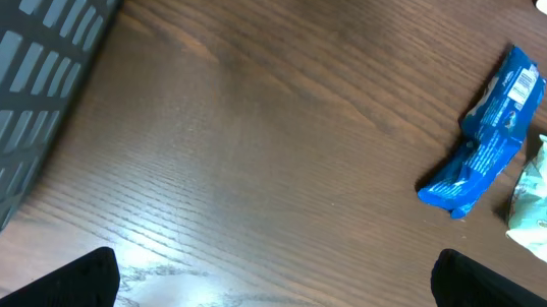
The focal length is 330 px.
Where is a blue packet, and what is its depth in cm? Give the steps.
Pixel: (496, 122)
Endpoints: (441, 206), (536, 68)
Apparent span = √((536 - 441)² + (206 - 68)²) = 168 px
Physical span ≈ 15.9 cm
Distance = focal length × physical span / apparent span = 330 × 15.9 / 168 = 31.2 cm
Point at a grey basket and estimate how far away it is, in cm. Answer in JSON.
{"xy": [30, 13], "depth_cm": 16.5}
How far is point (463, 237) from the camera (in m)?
0.34
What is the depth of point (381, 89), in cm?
31.7
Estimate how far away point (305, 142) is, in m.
0.31
